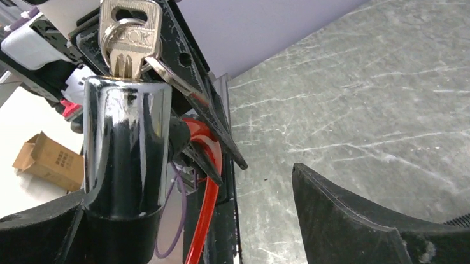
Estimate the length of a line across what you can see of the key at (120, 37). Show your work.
Physical size ~ 2.1 cm
Endpoints: (98, 35), (159, 41)
Size in pixels = sqrt((159 - 98)**2 + (41 - 35)**2) = 61 px
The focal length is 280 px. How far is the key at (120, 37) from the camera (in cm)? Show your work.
Depth = focal length * physical size / size in pixels = 280 * 2.1 / 61 = 9.6 cm
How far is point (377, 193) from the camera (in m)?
0.387
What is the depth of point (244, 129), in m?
0.622
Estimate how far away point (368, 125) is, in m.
0.454
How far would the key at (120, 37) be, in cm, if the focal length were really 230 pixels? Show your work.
Depth = focal length * physical size / size in pixels = 230 * 2.1 / 61 = 7.9 cm
